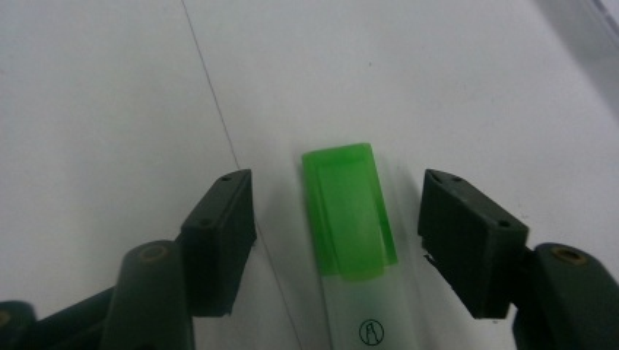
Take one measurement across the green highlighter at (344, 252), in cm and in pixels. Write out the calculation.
Physical span: about 2.3 cm
Endpoints: (317, 258), (394, 244)
Span in pixels = sqrt((394 - 317)^2 + (258 - 244)^2) = 78 px
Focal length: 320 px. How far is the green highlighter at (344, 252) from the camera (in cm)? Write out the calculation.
Distance = focal length * physical span / span in pixels = 320 * 2.3 / 78 = 9.4 cm
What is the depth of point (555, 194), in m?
0.11
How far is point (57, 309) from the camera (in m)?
0.10
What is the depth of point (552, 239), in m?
0.11
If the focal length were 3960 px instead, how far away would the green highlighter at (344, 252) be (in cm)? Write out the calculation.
Distance = focal length * physical span / span in pixels = 3960 * 2.3 / 78 = 116.8 cm
